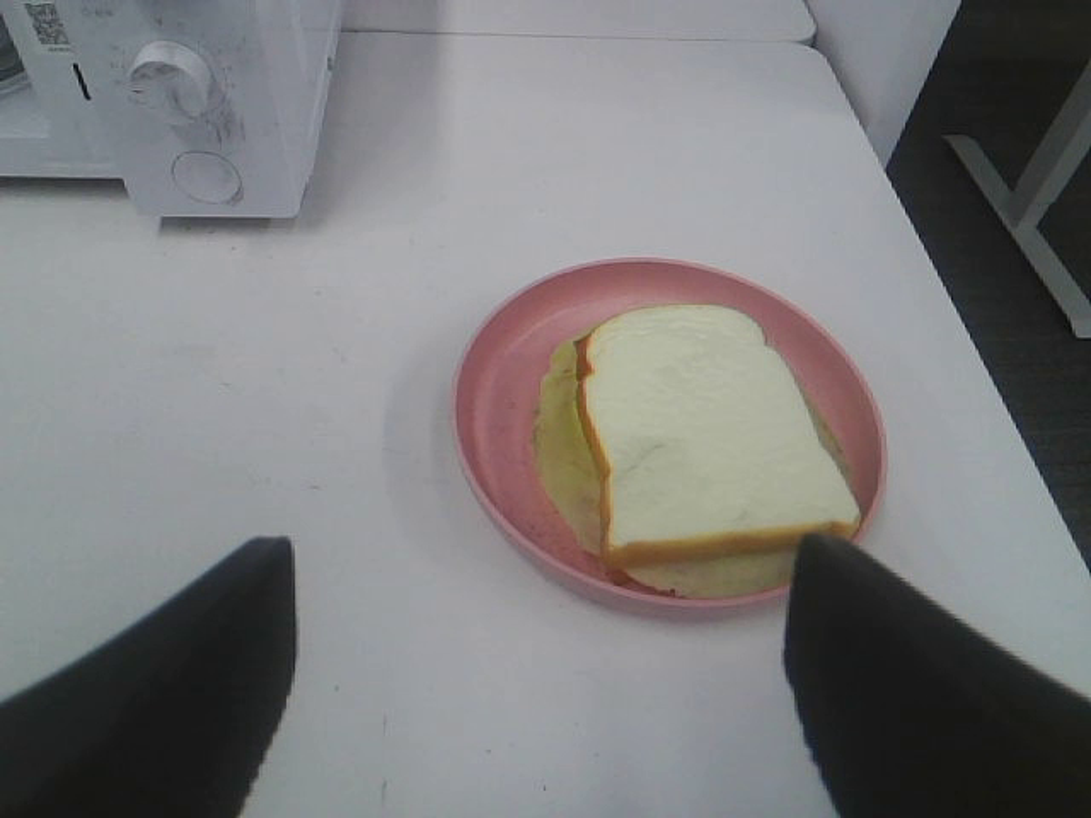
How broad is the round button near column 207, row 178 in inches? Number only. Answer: 1.4
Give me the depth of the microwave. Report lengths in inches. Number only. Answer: 16.8
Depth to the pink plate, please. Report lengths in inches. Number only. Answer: 17.7
